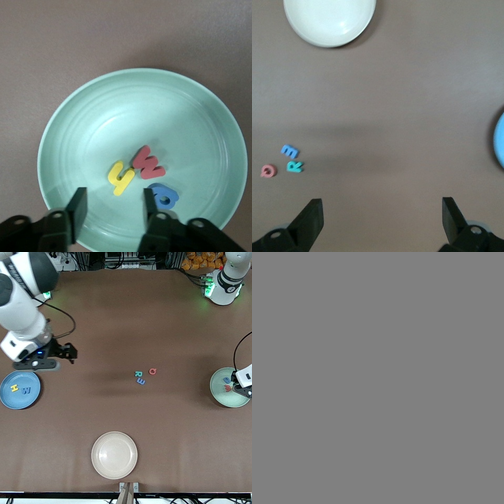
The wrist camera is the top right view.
Give the fingertip-relative position of the cream plate near [330, 19], gripper frame. In centimeters, please. Roughly is fine. Use a full sentence.
Getting the fingertips onto the cream plate near [330, 19] requires moving 14 cm left, 27 cm up and 32 cm forward.

